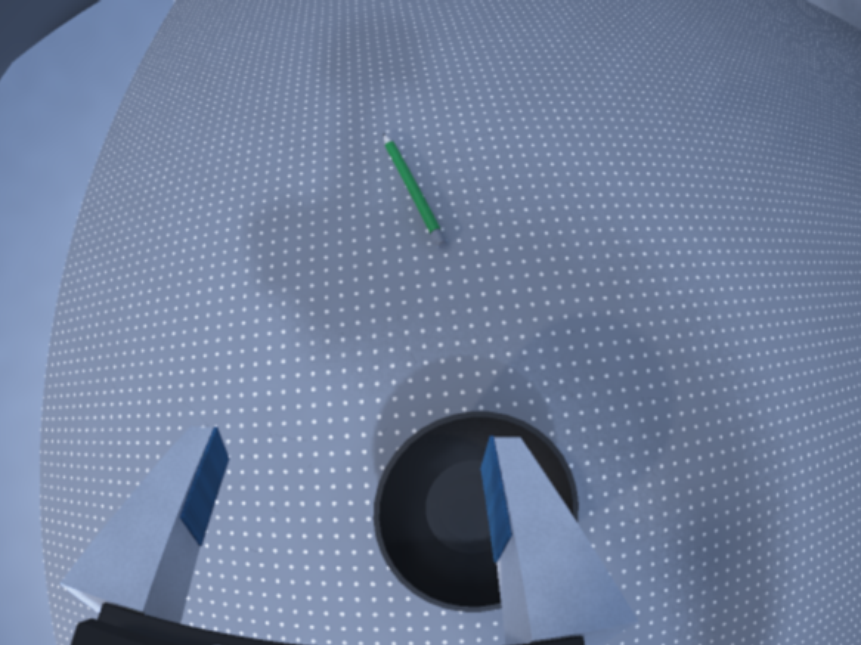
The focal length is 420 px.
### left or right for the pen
right

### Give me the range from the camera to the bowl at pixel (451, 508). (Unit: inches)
about 9.2 inches

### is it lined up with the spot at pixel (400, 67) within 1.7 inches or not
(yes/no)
no

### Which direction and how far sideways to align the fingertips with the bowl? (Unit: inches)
1.9 inches to the right

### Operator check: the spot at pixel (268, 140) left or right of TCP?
left

